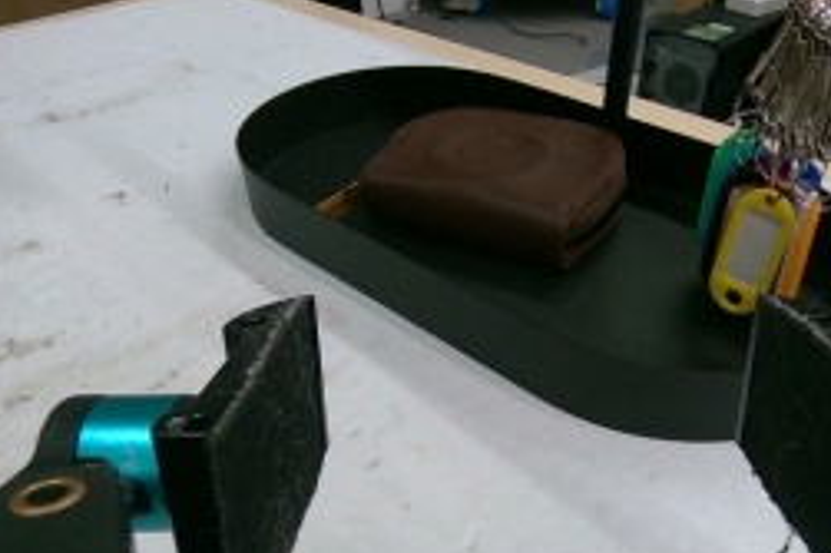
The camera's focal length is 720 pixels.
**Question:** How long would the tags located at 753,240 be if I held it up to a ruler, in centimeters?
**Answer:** 4.7

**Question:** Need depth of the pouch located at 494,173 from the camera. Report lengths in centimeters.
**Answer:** 30.4

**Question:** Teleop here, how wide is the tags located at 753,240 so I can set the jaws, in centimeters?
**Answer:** 2.2

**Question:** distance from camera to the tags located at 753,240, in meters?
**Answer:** 0.247

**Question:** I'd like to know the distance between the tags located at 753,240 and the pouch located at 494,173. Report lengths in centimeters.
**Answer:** 11.2

